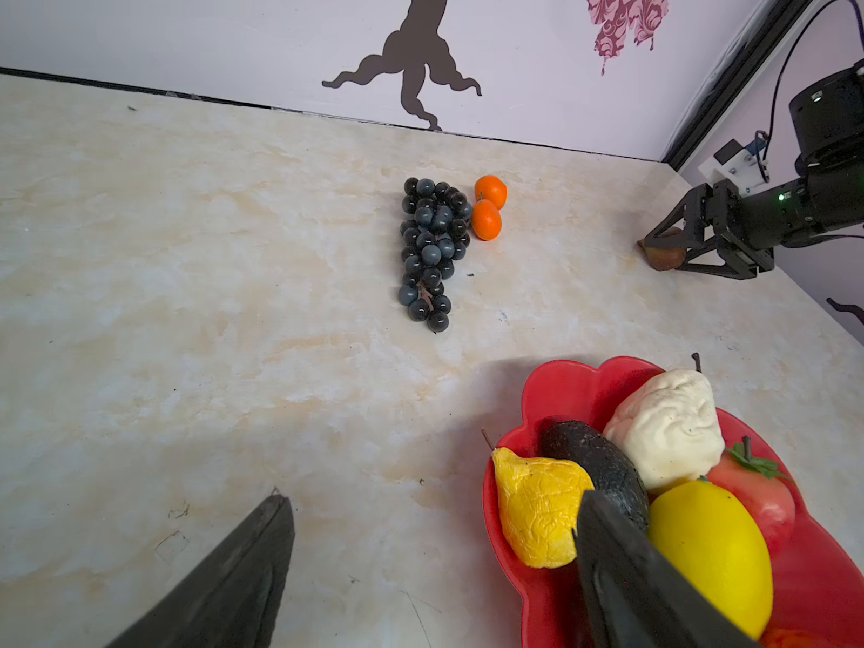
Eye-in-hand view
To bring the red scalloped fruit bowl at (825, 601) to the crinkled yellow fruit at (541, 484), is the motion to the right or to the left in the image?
Left.
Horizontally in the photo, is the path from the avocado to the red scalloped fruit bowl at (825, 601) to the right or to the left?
Right.
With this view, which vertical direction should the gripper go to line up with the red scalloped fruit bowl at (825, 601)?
Down.
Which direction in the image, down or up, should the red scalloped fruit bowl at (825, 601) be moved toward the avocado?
Up.
